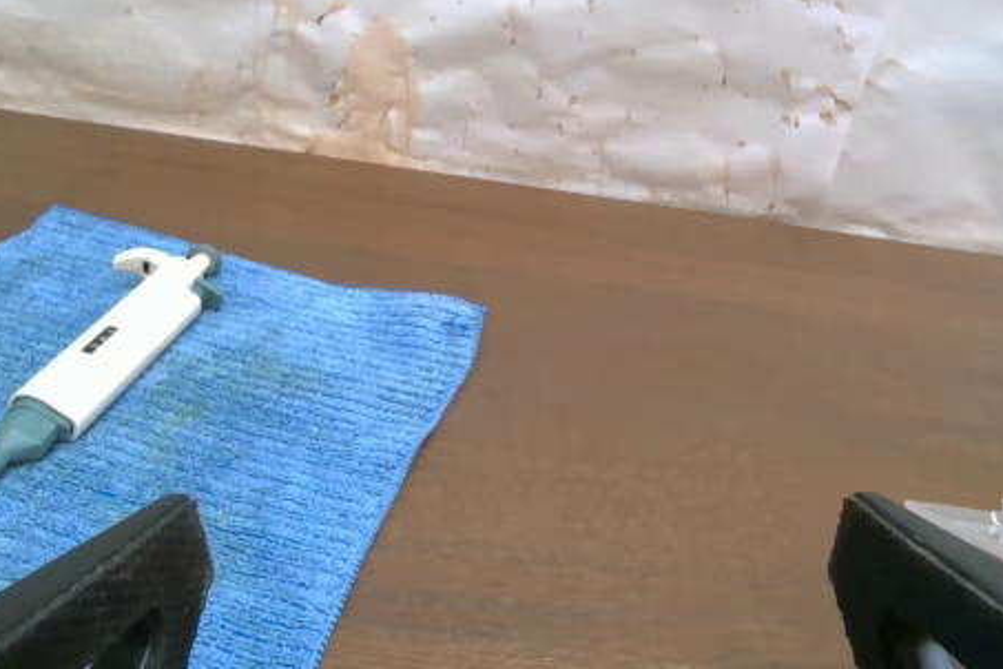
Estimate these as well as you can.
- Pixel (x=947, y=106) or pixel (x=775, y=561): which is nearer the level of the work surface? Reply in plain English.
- It's pixel (x=775, y=561).
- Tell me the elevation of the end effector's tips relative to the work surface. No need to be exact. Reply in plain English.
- The drop is 17 cm.
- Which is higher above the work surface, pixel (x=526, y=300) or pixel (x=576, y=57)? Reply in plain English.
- It's pixel (x=576, y=57).
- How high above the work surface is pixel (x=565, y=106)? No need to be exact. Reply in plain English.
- Its height is 7 cm.
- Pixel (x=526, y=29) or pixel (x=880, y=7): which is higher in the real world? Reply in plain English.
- It's pixel (x=880, y=7).
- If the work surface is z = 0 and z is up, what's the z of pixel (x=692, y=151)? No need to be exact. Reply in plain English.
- It's 5 cm up.
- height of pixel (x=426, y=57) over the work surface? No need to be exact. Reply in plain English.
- Its height is 9 cm.
